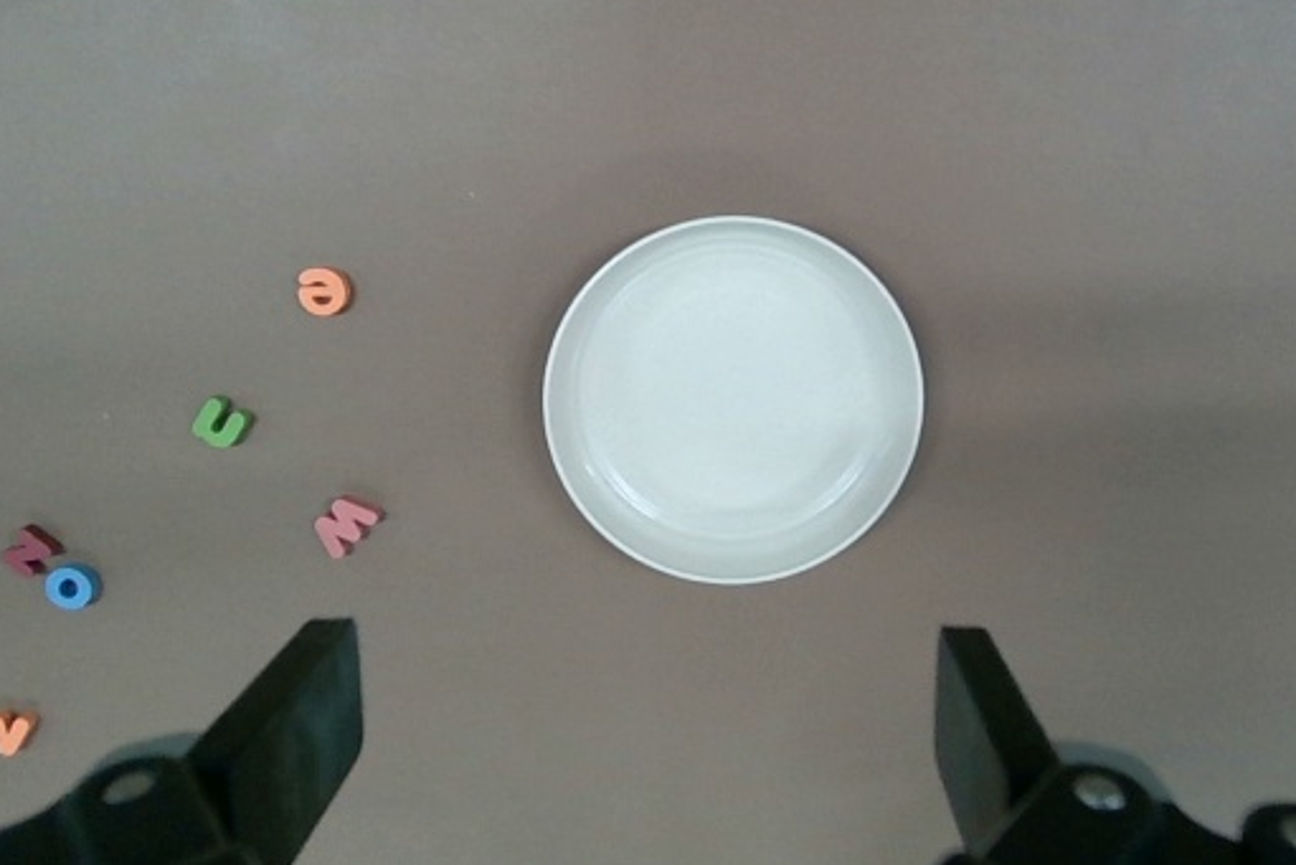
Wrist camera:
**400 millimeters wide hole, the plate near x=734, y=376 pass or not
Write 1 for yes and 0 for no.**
1

